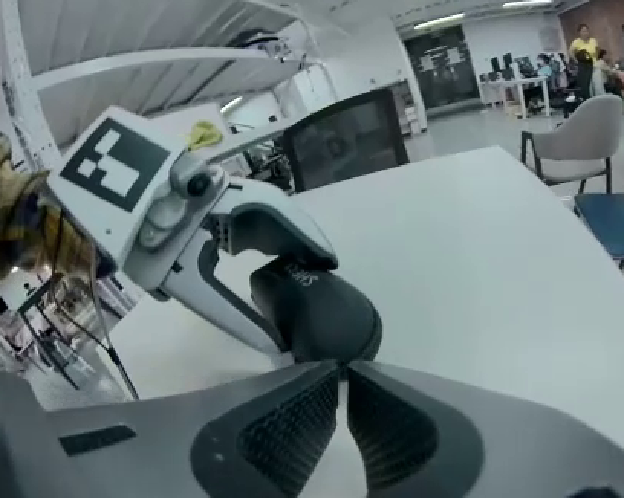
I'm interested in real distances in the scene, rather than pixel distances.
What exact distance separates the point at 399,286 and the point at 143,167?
23.5cm

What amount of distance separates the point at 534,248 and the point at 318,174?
0.841 metres

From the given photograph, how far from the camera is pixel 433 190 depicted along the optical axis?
351 millimetres

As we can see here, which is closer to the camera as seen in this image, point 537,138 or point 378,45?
point 537,138

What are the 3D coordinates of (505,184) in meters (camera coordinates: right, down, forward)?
(0.286, -0.099, 0.268)

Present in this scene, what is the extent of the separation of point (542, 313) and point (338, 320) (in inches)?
6.08

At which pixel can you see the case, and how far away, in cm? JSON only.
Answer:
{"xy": [320, 309], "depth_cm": 15.0}

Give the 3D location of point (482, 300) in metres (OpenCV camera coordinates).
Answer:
(0.141, 0.043, 0.159)

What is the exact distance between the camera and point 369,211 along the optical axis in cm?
38.7

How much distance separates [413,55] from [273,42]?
537.6 cm

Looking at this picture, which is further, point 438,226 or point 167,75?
point 167,75

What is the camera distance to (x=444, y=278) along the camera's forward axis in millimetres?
199

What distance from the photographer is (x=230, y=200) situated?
17.5cm

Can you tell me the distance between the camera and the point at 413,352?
0.516 ft

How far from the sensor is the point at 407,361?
154mm

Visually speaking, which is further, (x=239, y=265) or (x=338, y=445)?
(x=239, y=265)

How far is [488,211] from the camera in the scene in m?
0.241

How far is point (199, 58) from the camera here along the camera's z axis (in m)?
0.798
